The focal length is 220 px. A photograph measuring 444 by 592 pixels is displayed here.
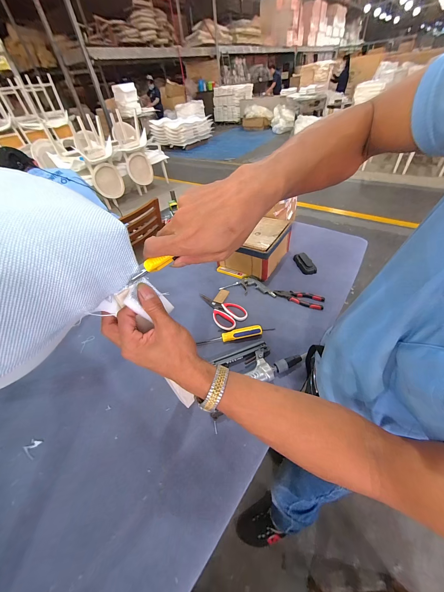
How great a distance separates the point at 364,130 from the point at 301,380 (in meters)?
0.51

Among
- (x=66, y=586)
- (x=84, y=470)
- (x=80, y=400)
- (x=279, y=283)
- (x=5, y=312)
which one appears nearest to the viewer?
(x=5, y=312)

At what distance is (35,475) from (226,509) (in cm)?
39.5

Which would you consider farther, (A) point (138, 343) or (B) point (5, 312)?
(A) point (138, 343)

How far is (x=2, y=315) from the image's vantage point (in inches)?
7.02

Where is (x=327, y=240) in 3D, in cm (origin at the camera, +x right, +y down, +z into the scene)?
(46.0, -24.1, 97.0)

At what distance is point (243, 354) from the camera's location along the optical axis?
0.59 meters

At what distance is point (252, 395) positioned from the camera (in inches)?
10.39

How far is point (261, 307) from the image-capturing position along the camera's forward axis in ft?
2.36

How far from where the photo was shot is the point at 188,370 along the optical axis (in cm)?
26.2

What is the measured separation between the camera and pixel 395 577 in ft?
2.71

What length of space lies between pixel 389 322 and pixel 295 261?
632 millimetres

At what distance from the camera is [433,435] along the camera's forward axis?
0.22 metres

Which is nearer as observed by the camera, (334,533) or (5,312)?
(5,312)

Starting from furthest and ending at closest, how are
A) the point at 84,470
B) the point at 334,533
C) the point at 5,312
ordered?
the point at 334,533 > the point at 84,470 > the point at 5,312

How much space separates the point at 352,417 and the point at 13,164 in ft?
6.76

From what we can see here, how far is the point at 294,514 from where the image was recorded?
2.040 feet

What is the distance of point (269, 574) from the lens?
0.82 metres

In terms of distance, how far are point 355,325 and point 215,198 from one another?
0.29 metres

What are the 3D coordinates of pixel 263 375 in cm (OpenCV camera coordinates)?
(9.9, 19.0, 53.2)

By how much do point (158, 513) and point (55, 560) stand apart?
172 millimetres

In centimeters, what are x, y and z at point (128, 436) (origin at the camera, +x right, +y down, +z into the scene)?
(-20.6, 31.0, 49.0)

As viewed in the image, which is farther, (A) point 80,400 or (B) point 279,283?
(B) point 279,283
